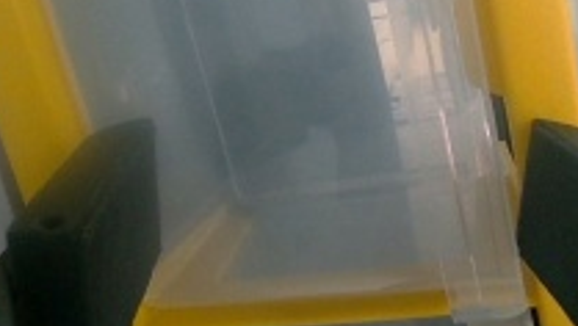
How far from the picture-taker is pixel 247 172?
0.406ft

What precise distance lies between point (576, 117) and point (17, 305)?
82 millimetres

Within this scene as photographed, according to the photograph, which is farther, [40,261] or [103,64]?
[103,64]

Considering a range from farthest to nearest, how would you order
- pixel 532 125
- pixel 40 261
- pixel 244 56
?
pixel 244 56
pixel 532 125
pixel 40 261

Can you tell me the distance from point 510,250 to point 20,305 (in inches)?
2.92

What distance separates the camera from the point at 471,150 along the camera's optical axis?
104mm

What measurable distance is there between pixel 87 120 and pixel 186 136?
0.02m

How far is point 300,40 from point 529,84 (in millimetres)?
42

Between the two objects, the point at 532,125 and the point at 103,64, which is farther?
the point at 103,64

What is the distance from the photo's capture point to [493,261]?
0.11m

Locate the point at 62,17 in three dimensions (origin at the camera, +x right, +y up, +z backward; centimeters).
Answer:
(-4.6, 2.9, -12.0)

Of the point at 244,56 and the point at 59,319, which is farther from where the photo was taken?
the point at 244,56

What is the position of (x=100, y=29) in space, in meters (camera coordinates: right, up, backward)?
(-0.038, 0.027, -0.120)

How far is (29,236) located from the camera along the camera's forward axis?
0.07 metres

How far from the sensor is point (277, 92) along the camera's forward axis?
0.385 ft

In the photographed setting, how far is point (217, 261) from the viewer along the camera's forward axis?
131mm

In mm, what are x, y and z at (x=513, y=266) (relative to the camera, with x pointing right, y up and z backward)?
(40, -18, -107)

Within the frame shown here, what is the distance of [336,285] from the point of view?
125mm

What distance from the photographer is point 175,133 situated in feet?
0.40

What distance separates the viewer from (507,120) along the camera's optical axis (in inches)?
3.97

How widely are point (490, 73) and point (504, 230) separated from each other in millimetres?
26

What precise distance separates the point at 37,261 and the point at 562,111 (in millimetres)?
79

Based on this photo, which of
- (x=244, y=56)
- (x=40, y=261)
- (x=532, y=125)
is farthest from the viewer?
(x=244, y=56)
